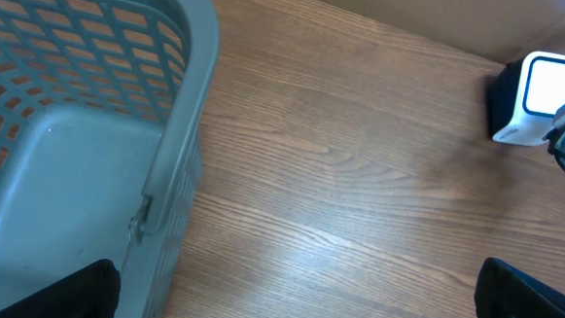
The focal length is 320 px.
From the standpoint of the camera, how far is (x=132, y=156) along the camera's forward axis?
42.1 centimetres

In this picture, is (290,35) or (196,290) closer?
(196,290)

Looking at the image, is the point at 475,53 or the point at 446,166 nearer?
the point at 446,166

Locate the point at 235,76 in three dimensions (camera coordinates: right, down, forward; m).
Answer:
(-0.073, -0.129, 0.499)

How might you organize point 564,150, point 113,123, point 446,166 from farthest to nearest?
1. point 446,166
2. point 113,123
3. point 564,150

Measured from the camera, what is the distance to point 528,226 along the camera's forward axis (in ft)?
1.568

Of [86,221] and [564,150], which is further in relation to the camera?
[86,221]

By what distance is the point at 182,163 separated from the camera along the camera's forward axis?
6.93 inches

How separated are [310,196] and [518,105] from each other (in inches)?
13.16

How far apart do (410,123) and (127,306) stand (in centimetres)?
46.4

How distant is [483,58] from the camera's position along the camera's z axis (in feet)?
1.814

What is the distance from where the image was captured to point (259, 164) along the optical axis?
465 mm

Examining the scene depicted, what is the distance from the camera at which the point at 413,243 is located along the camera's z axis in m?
0.454

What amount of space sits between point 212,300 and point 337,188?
0.231 meters

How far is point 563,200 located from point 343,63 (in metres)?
0.417

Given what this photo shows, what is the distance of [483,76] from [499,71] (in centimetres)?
3.4

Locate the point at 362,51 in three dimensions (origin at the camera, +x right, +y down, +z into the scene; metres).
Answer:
(0.134, -0.182, 0.533)

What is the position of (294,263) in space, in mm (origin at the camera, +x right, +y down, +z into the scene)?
(16, 144, 432)

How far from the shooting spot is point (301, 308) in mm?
418

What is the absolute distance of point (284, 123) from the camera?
48.6 cm

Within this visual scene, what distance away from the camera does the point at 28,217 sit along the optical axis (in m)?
0.391

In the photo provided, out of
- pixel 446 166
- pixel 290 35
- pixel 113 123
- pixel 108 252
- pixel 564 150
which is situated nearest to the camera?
pixel 564 150

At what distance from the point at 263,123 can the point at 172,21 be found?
0.271 metres
